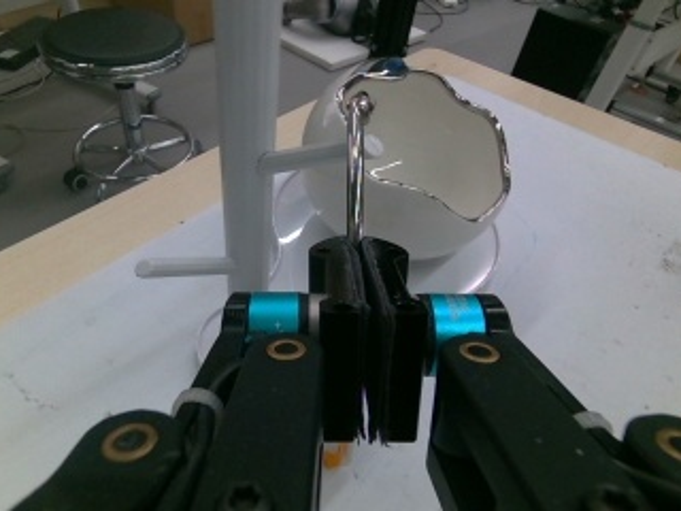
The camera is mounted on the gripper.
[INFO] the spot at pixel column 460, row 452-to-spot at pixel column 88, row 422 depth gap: 15.1 centimetres
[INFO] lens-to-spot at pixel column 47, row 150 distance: 134.1 centimetres
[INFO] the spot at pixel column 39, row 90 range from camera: 156.1 centimetres
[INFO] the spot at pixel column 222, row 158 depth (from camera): 16.3 centimetres
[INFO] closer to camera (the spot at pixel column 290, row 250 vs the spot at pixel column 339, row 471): The spot at pixel column 339, row 471
